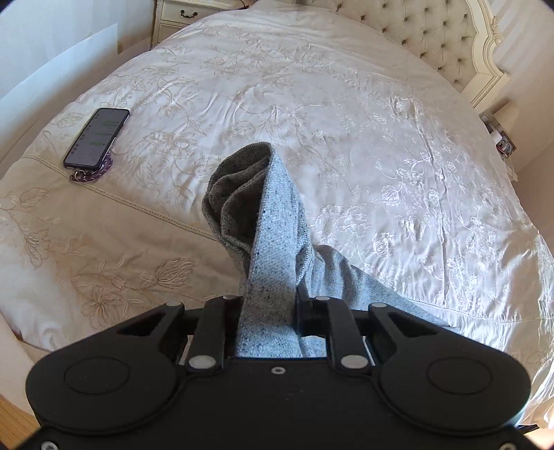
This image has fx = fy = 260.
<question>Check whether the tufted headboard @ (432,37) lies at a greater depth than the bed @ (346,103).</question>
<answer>yes</answer>
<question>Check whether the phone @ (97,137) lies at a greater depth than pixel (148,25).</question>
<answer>no</answer>
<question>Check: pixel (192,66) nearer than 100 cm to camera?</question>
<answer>yes</answer>
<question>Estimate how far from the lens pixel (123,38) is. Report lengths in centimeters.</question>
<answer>Pixel (123,38) sits about 100.1 cm away.</answer>
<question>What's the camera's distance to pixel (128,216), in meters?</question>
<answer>Depth: 0.322 m.</answer>
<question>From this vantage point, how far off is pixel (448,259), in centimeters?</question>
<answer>Around 52.1 cm.</answer>
